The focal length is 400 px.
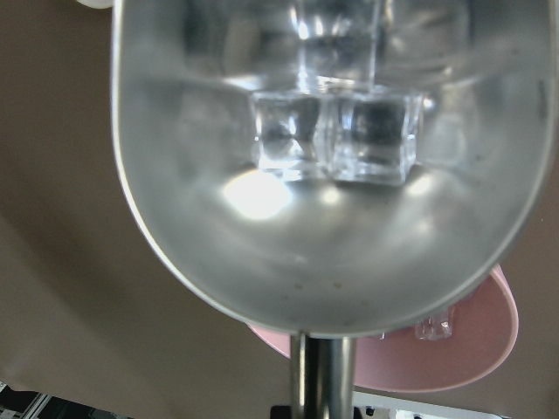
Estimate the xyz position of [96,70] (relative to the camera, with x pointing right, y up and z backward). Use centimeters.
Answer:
(-15.5, 11.6, -33.9)

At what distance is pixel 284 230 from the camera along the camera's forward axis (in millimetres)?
98

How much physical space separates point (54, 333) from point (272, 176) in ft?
2.714

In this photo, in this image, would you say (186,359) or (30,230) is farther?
(186,359)

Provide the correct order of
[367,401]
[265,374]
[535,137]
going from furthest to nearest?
[265,374], [367,401], [535,137]

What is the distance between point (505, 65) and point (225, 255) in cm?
7.9

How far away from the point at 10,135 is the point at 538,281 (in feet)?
1.737

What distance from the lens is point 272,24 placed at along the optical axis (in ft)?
0.321

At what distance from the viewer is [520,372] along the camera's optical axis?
1.358 feet

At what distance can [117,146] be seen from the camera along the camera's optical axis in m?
0.086

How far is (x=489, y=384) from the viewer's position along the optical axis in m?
0.443

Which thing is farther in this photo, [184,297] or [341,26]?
[184,297]

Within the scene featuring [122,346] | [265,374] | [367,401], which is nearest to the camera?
[367,401]

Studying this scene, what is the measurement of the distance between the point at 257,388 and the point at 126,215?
354 mm

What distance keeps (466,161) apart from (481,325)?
0.779 ft

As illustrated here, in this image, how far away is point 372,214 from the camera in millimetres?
97

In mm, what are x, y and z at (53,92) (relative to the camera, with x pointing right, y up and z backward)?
(-209, 106, -371)

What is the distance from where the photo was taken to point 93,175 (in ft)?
1.410

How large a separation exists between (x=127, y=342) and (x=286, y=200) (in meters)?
0.678

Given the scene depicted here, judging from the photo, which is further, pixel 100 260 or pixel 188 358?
pixel 188 358

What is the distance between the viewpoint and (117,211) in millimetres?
457

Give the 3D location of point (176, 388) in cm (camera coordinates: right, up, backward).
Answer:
(-19.0, -33.0, -74.1)

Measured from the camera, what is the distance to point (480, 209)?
0.294ft
